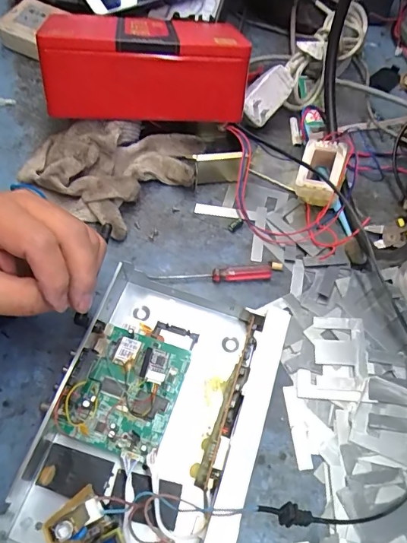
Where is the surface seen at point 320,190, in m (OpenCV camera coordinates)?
(0.119, -0.082, 0.437)

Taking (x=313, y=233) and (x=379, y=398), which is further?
(x=313, y=233)

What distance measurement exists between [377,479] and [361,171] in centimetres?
32.1

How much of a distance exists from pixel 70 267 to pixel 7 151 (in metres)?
0.272

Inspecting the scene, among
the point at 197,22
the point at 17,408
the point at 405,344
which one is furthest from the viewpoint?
the point at 197,22

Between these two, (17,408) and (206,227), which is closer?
(17,408)

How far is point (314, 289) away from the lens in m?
0.424

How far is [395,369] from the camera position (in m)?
0.382

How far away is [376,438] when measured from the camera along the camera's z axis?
1.150ft

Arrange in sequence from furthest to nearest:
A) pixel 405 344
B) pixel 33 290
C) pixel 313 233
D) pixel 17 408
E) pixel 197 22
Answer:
pixel 197 22 → pixel 313 233 → pixel 405 344 → pixel 17 408 → pixel 33 290

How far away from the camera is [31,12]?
1.733 ft

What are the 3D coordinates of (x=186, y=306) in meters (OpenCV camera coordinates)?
(-0.016, 0.033, 0.407)

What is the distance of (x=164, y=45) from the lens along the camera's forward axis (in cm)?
39.5

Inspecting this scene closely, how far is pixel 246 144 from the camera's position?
447mm

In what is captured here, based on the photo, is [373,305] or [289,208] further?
[289,208]

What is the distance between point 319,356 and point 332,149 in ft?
0.707

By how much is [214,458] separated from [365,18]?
0.537 metres

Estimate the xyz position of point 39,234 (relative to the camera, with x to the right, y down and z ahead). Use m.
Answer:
(-0.101, -0.023, 0.264)

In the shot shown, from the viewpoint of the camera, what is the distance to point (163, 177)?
46.2 cm

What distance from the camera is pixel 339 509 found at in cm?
32.7

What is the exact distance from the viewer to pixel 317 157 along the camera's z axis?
0.473 meters

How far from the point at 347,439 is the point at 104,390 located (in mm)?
202

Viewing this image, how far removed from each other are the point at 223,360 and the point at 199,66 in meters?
0.280
